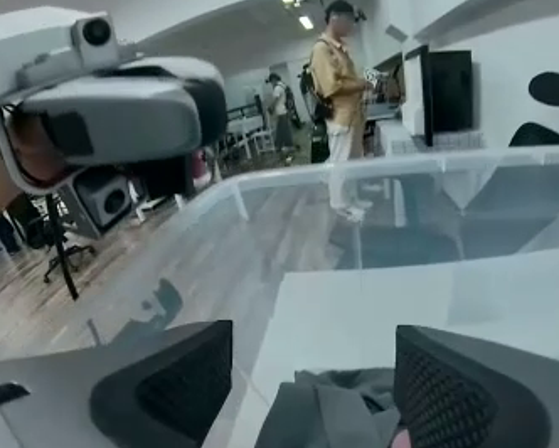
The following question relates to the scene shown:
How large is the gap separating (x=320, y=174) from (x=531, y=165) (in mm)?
197

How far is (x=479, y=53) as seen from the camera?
3.318 feet

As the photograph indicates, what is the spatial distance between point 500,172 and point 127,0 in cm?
387.4

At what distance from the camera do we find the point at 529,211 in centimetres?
18.6

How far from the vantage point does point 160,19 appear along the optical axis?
7.535ft

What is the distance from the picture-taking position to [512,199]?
18.5 centimetres

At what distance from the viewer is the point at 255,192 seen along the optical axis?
0.25 metres

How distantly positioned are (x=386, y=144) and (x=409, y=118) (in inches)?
11.51

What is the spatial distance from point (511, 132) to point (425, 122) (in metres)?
0.48

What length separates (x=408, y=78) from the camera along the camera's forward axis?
1.16 meters

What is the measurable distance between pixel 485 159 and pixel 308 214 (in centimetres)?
17.5

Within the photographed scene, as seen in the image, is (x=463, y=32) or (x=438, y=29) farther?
(x=438, y=29)

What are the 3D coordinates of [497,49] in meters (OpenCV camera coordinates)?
(1.078, -0.881, 0.840)

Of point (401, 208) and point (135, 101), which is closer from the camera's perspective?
point (135, 101)

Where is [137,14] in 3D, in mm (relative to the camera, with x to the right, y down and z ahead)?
(-1756, -2395, 2302)

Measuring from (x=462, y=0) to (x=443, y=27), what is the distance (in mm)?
659

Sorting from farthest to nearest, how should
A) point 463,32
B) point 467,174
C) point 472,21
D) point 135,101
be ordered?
point 463,32 → point 472,21 → point 467,174 → point 135,101

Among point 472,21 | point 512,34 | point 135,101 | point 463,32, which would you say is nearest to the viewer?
point 135,101

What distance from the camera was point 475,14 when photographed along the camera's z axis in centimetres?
90.2

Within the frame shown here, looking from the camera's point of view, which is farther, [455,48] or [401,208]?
[455,48]

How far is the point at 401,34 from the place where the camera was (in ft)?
6.02

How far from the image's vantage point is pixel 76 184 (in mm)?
139

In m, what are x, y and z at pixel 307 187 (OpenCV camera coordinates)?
(0.026, -0.034, 0.238)
